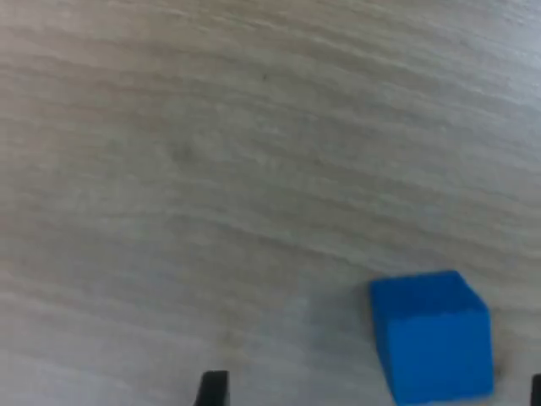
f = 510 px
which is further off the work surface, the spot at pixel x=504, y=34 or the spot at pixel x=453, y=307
The spot at pixel x=453, y=307
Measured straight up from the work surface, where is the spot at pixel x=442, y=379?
0.026 m
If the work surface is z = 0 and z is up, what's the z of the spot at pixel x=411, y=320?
0.024 m
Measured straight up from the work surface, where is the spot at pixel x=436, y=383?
0.026 m
